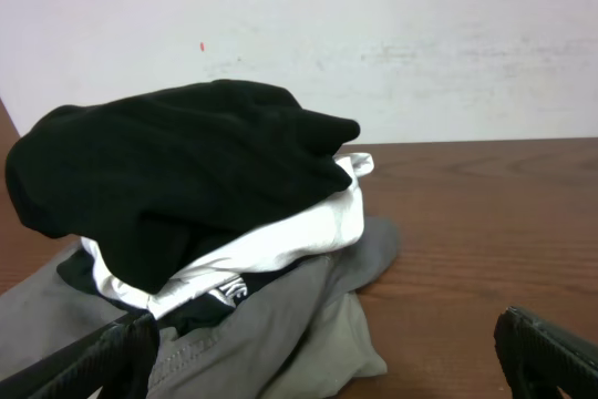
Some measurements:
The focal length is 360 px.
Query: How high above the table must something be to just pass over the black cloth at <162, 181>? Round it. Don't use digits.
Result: nineteen centimetres
